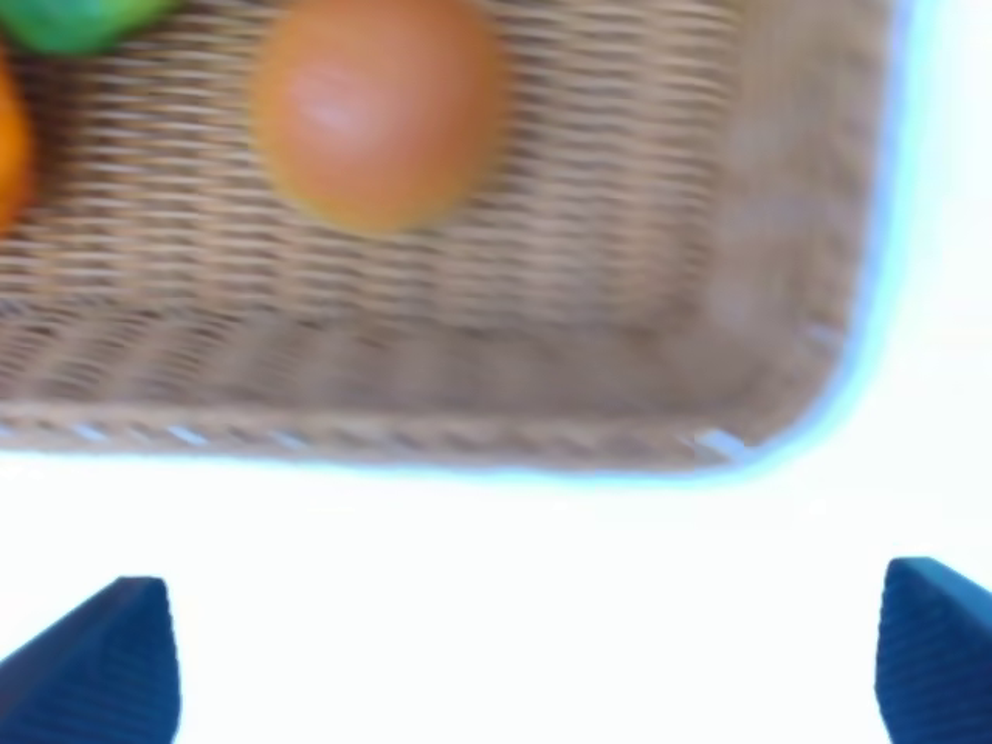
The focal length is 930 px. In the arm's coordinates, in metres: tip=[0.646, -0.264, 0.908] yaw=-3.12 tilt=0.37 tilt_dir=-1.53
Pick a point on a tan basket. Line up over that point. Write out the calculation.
Tan basket: at (636, 306)
Spot straight below the gripper: (510, 459)
Offset right in the picture ≈ 0.039 m
Offset up in the picture ≈ 0.049 m
Picture right, in the arm's axes = (cos(yaw), sin(yaw)) = (cos(-3.12), sin(-3.12)) = (-1.000, -0.022)
Picture up, in the arm's axes = (-sin(yaw), cos(yaw)) = (0.022, -1.000)
Move = offset right × picture right + offset up × picture up = 0.039 × (-1.000, -0.022) + 0.049 × (0.022, -1.000) = (-0.038, -0.050) m
Goal = tip + move = (0.646, -0.264) + (-0.038, -0.050) = (0.608, -0.314) m
Length of the move = √((-0.038)² + (-0.050)²) = 0.063 m
Already lined up (within 0.02 m)? 0.063 ≥ 0.02, so no
